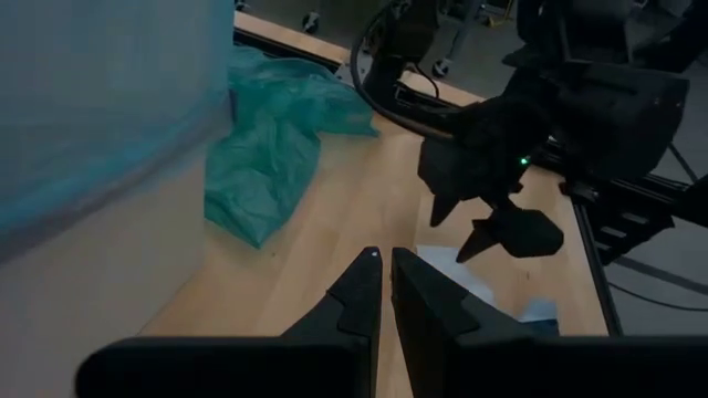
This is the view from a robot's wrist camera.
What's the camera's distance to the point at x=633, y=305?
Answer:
157.6 centimetres.
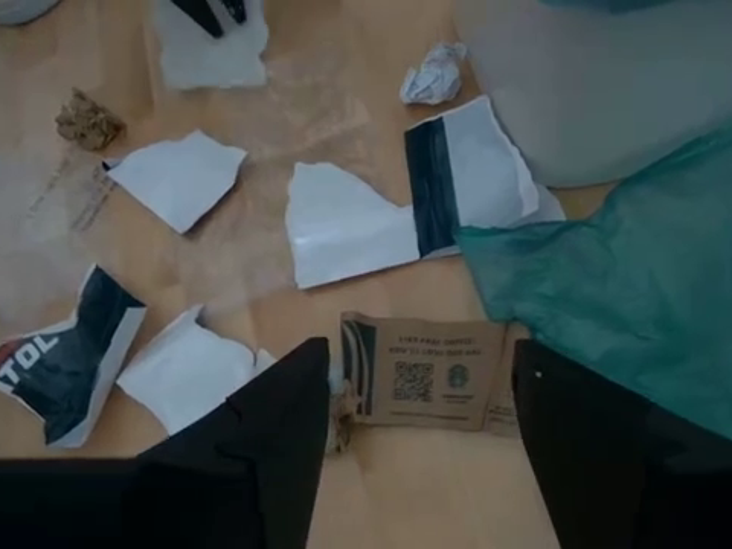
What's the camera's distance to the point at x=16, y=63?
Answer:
47.3 centimetres.
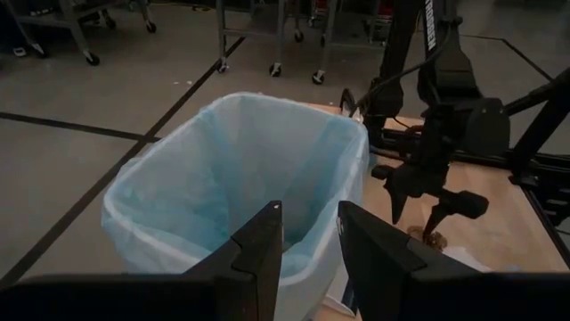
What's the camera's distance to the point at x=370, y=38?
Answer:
304.1 centimetres.
